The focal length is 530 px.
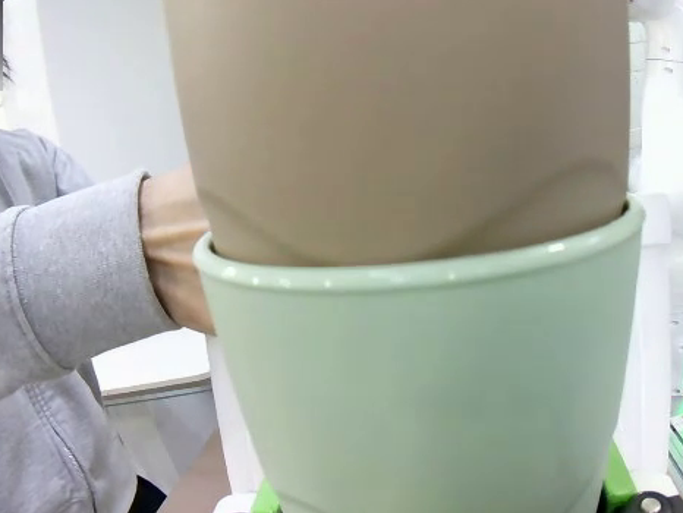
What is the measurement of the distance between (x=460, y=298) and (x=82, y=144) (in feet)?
7.497

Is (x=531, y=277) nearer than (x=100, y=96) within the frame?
Yes

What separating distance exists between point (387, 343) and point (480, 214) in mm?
19

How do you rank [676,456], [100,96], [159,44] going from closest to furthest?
[676,456] → [100,96] → [159,44]

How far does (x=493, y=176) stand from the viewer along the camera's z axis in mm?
59

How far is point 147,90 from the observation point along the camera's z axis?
100.91 inches

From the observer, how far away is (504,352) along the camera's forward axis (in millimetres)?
62

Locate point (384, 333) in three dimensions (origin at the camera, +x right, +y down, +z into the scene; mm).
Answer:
(5, 9, 62)

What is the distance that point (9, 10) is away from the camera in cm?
174.2

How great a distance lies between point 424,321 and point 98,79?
2.500 metres

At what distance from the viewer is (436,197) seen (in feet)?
0.197

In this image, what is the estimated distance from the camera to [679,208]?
61.6cm

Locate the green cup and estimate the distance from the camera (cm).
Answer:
[436, 415], 6.5 cm

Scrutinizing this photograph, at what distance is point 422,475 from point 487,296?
0.093 ft

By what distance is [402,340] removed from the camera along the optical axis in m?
0.062

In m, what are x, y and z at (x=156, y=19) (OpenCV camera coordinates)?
(-1.081, -1.347, 2.722)

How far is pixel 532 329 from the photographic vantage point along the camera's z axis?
2.43 inches
